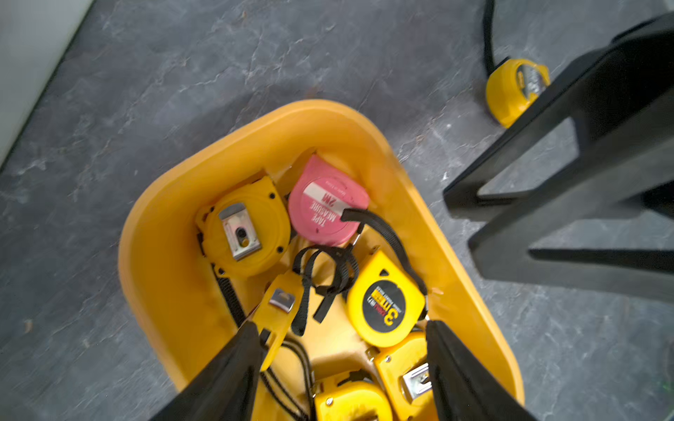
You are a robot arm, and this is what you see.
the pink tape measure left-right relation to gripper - Left.
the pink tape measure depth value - 182 mm.
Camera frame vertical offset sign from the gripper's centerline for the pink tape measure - Up.
